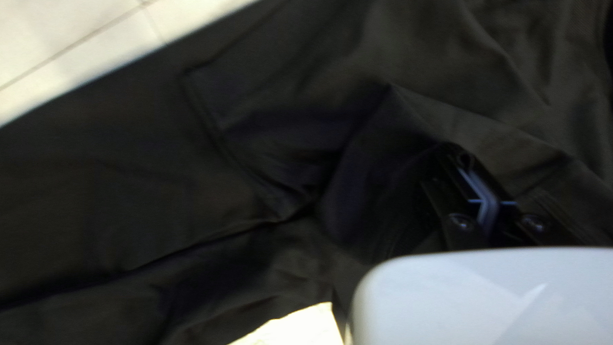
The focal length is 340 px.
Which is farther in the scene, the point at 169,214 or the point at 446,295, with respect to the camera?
the point at 169,214

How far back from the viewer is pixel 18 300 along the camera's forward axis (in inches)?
9.83

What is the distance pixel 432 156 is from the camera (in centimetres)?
14.8

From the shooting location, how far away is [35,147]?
22.3 cm

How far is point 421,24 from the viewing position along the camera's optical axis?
0.188m

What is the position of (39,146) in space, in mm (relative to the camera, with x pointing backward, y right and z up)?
(-223, -174, 23)

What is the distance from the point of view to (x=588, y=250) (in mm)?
78

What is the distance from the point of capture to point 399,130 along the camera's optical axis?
0.194 metres

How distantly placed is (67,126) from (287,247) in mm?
161

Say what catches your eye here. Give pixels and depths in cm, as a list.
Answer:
- wrinkled cloth [256,160]: 21.0 cm

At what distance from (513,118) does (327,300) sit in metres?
0.169

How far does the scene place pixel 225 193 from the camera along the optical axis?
0.235 metres

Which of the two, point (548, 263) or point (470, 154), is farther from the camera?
point (470, 154)

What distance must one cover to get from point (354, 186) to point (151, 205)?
0.455 feet

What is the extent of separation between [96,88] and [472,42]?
0.737 ft

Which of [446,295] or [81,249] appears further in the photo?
[81,249]

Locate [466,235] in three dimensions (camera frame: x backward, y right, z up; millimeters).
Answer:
(-104, 48, -17)

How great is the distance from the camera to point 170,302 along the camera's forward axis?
0.250 meters
